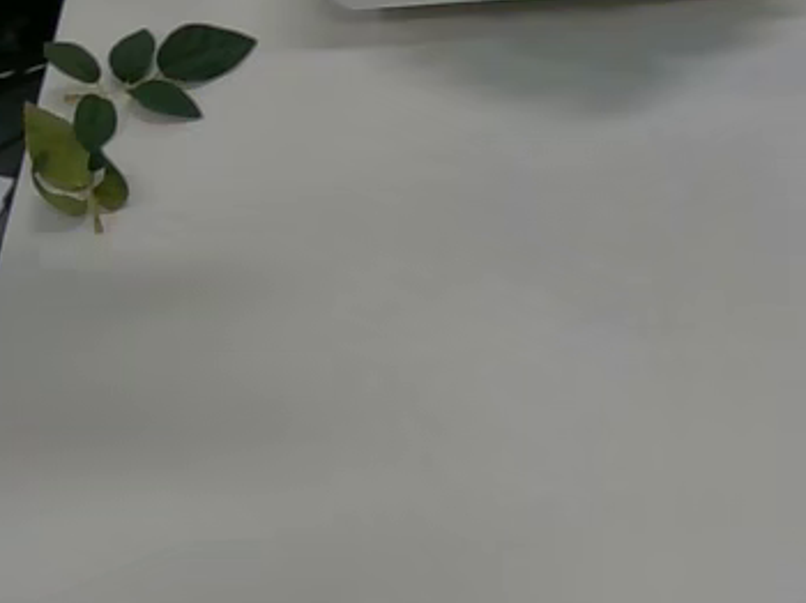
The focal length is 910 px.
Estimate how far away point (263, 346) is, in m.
0.531
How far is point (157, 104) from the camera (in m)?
0.648
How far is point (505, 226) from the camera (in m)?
0.573
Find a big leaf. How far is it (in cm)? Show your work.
Pixel: (196, 49)
Edge pixels: (157, 52), (247, 52)
Size in pixels = 247 - 157 = 90 px
Actual size ≈ 6.7 cm
Depth = focal length × actual size / size in pixels = 910 × 6.7 / 90 = 67.7 cm
